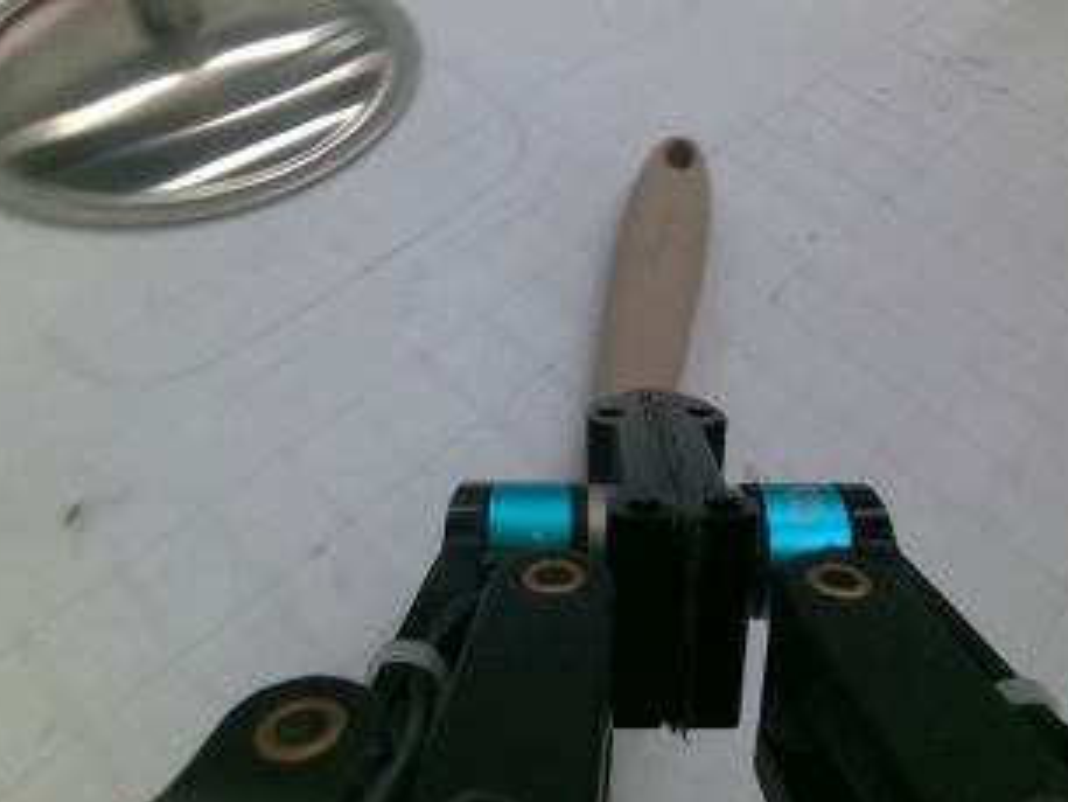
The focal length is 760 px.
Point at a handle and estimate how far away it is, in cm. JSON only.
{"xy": [649, 292], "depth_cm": 19.1}
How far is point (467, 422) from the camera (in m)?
0.178
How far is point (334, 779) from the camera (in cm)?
4.9
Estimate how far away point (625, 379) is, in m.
0.179
